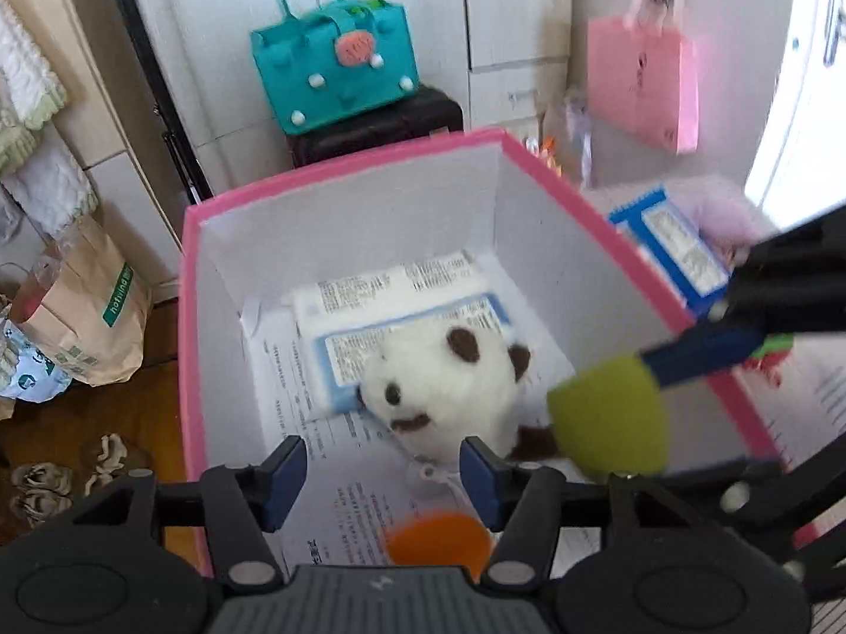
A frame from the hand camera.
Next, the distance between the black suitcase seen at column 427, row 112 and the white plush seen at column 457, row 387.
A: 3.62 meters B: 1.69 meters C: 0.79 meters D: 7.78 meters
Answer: C
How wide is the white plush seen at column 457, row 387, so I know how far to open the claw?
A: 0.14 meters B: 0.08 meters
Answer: B
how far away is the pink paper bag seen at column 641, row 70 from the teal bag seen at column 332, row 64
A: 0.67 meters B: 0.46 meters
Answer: A
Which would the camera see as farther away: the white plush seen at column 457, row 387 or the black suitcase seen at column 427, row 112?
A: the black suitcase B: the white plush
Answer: A
